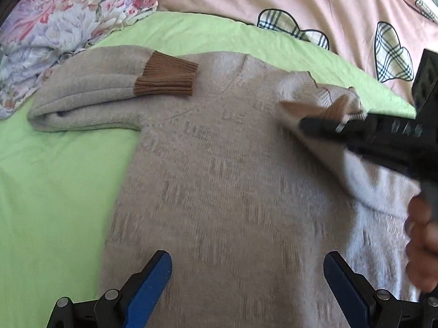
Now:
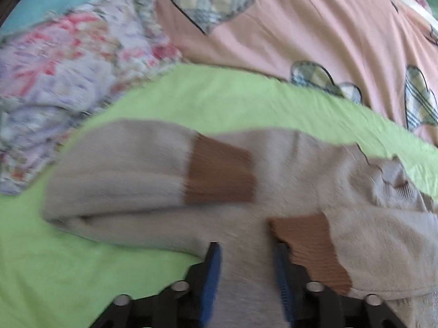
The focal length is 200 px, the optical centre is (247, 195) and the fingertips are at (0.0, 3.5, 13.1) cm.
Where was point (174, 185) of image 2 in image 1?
[130, 81]
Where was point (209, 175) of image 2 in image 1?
[159, 75]
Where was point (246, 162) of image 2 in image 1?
[193, 70]
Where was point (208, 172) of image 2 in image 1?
[158, 74]
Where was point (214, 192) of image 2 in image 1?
[160, 85]
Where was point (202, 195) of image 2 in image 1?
[150, 87]
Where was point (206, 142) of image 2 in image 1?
[161, 56]
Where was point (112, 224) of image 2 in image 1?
[79, 113]
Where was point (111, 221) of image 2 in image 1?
[79, 112]
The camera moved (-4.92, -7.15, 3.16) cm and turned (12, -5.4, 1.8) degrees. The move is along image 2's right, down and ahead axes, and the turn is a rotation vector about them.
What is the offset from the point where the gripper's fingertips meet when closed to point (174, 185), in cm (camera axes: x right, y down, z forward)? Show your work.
In image 1: (130, 81)
Lens distortion: too large to triangulate
Depth ~ 15.7 cm
Right of the camera ~ -6.0 cm
Down from the camera ~ -0.9 cm
Offset = (right, down, depth) - fingertips = (-6.0, -0.9, 15.7) - (0.0, 3.5, 13.1) = (-6.0, -4.4, 2.6) cm
Between the fingers? no
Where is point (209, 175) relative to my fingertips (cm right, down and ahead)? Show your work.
In image 1: (159, 75)
Lens distortion: too large to triangulate
Depth ~ 17.6 cm
Right of the camera ~ -3.4 cm
Down from the camera ~ -1.9 cm
Offset = (right, down, depth) - fingertips = (-3.4, -1.9, 17.6) - (0.0, 3.5, 13.1) = (-3.4, -5.4, 4.5) cm
Between the fingers? no
